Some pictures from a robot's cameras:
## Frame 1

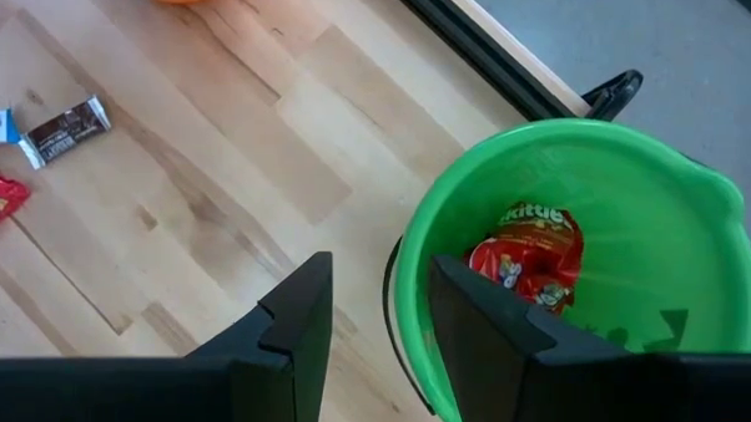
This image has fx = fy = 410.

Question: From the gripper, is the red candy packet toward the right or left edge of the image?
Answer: Right

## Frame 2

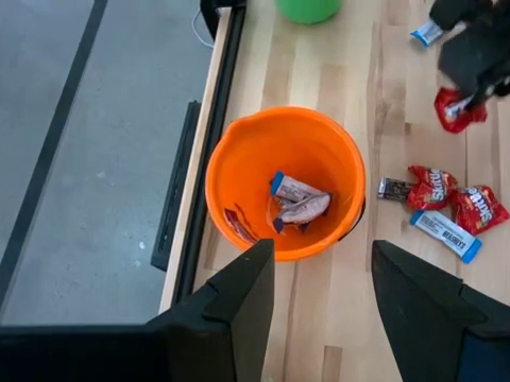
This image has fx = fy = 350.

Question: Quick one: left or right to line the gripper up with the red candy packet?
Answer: Right

